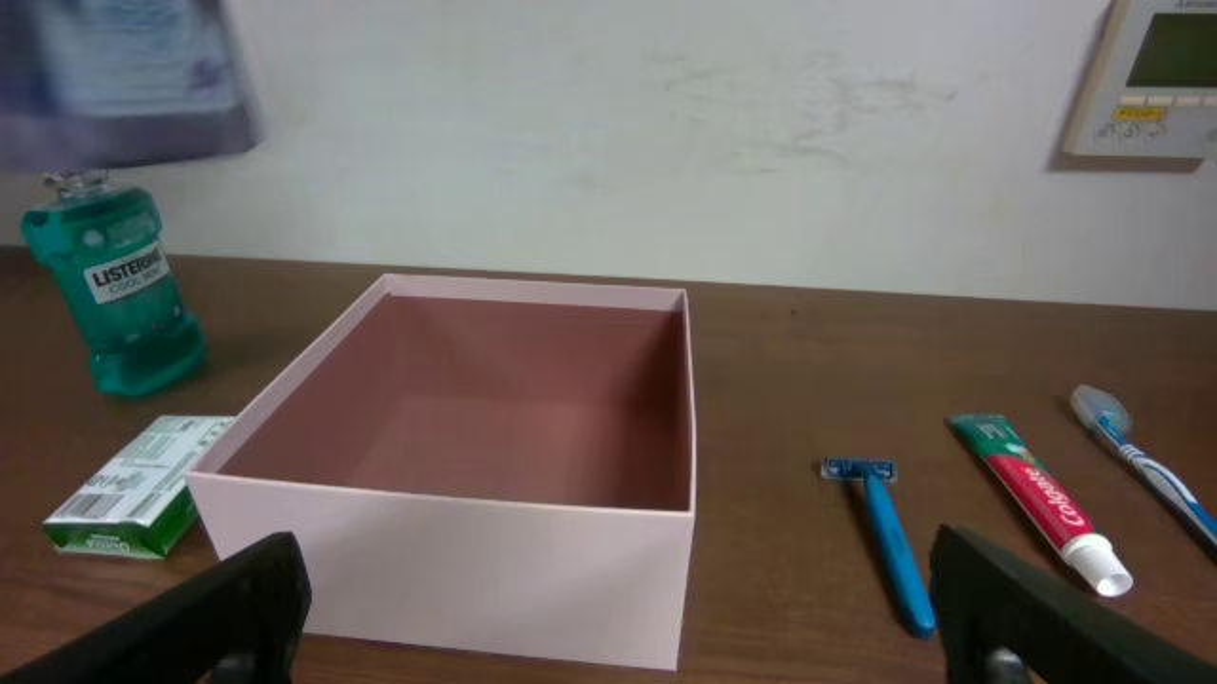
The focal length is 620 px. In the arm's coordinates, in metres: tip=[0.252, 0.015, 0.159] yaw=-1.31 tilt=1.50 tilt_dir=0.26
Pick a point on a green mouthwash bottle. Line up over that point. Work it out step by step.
Green mouthwash bottle: pixel (90, 230)
Going straight down, the gripper lands: below the picture
Gap right in the picture ≈ -0.324 m
Gap up in the picture ≈ 0.304 m
Picture right, in the arm's axes = (cos(yaw), sin(yaw)) = (cos(-1.31), sin(-1.31)) = (0.258, -0.966)
Picture up, in the arm's axes = (-sin(yaw), cos(yaw)) = (0.966, 0.258)
Move = gap right × picture right + gap up × picture up = -0.324 × (0.258, -0.966) + 0.304 × (0.966, 0.258) = (0.210, 0.391) m
Target = tip + move = (0.252, 0.015) + (0.210, 0.391) = (0.462, 0.406) m
Distance to move = √(0.210² + 0.391²) = 0.444 m
Lined up before moving (within 0.02 m)? 0.444 ≥ 0.02, so no
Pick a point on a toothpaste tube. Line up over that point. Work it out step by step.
Toothpaste tube: pixel (985, 434)
Going straight down, the gripper lands: below the picture
Gap right in the picture ≈ 0.247 m
Gap up in the picture ≈ 0.250 m
Picture right, in the arm's axes = (cos(yaw), sin(yaw)) = (cos(-1.31), sin(-1.31)) = (0.258, -0.966)
Picture up, in the arm's axes = (-sin(yaw), cos(yaw)) = (0.966, 0.258)
Move = gap right × picture right + gap up × picture up = 0.247 × (0.258, -0.966) + 0.250 × (0.966, 0.258) = (0.305, -0.174) m
Target = tip + move = (0.252, 0.015) + (0.305, -0.174) = (0.557, -0.159) m
Distance to move = √(0.305² + (-0.174)²) = 0.351 m
Lined up before moving (within 0.02 m)? 0.351 ≥ 0.02, so no
